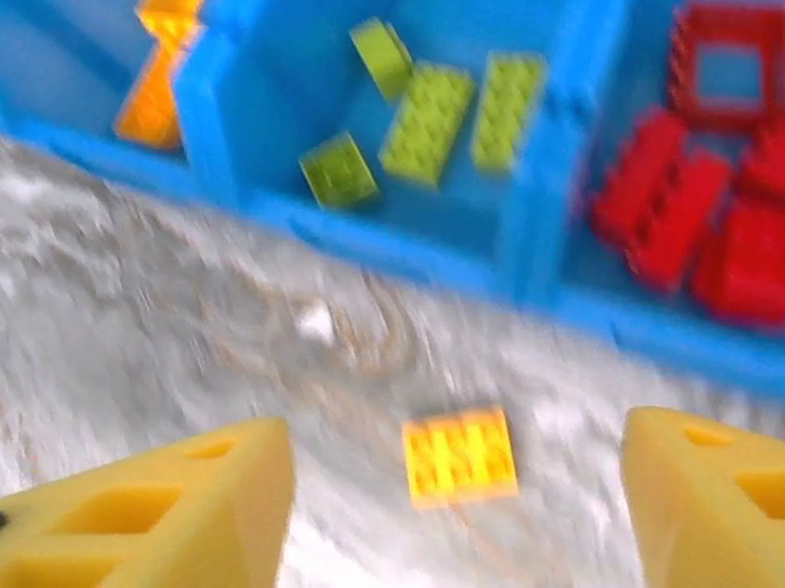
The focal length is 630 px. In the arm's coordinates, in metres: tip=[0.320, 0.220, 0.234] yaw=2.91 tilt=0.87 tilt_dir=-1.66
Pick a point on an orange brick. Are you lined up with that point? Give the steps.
Orange brick: at (459, 456)
Going straight down, the gripper lands at: (535, 466)
Offset right in the picture ≈ -0.033 m
Offset up in the picture ≈ 0.005 m
Picture right, in the arm's axes = (cos(yaw), sin(yaw)) = (cos(2.91), sin(2.91)) = (-0.973, 0.230)
Picture up, in the arm's axes = (-sin(yaw), cos(yaw)) = (-0.230, -0.973)
Move = offset right × picture right + offset up × picture up = -0.033 × (-0.973, 0.230) + 0.005 × (-0.230, -0.973) = (0.031, -0.012) m
Target = tip + move = (0.320, 0.220) + (0.031, -0.012) = (0.351, 0.208) m
Distance to move = √(0.031² + (-0.012)²) = 0.033 m
Lined up (within 0.02 m)? 0.033 ≥ 0.02, so no
